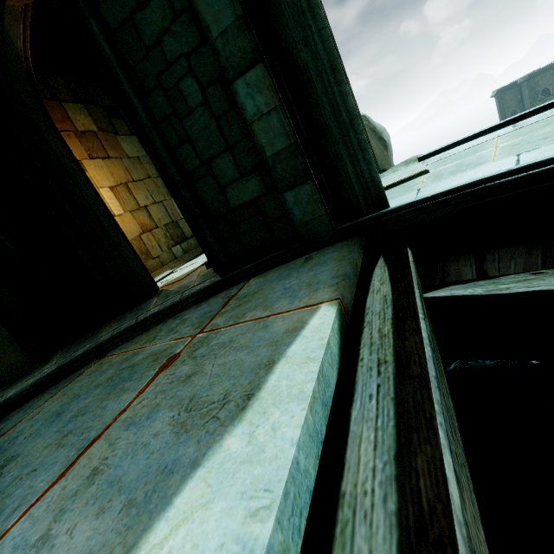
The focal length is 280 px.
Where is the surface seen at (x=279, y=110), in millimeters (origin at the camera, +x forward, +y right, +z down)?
(2779, 22, -1672)

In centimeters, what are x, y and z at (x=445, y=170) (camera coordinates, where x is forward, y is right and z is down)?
(378, 230, -146)

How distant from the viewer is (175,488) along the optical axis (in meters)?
1.06

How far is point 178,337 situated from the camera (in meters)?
2.69

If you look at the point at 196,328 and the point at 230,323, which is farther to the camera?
the point at 196,328

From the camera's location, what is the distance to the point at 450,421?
125 cm

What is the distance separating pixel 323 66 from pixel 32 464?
396 centimetres

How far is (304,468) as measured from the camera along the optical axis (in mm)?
986

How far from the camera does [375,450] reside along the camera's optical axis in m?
1.02

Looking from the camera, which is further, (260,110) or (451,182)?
(451,182)

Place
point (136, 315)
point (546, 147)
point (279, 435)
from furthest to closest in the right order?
point (136, 315), point (546, 147), point (279, 435)

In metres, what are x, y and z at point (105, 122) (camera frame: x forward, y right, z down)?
(7.96, -4.94, -4.44)

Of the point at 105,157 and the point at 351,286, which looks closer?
the point at 351,286

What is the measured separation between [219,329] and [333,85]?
8.68 ft

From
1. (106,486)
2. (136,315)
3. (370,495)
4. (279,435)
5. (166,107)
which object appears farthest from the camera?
(136,315)

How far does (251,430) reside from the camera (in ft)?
3.76

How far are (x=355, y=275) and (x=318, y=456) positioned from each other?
62.5 inches

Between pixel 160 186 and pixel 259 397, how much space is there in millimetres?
9320

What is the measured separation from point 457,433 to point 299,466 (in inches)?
36.4

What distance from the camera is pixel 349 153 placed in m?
3.00

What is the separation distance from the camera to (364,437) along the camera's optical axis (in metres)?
1.09

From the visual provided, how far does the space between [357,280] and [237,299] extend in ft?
4.07

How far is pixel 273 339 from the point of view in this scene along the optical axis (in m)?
1.77
